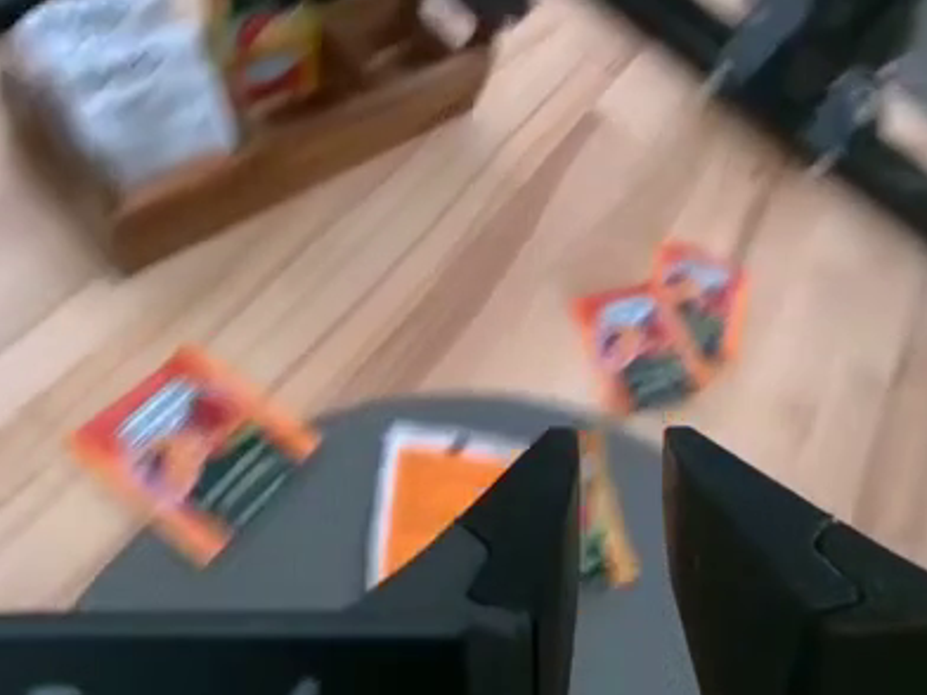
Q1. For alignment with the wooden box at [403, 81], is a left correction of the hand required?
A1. Yes

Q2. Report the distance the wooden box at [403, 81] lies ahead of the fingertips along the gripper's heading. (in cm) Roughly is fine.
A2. That'd be 34 centimeters.

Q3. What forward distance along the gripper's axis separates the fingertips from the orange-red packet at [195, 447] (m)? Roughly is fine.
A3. Approximately 0.18 meters.

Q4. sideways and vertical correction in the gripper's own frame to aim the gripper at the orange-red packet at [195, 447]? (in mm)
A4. You'd move 160 millimeters to the left and 98 millimeters down.

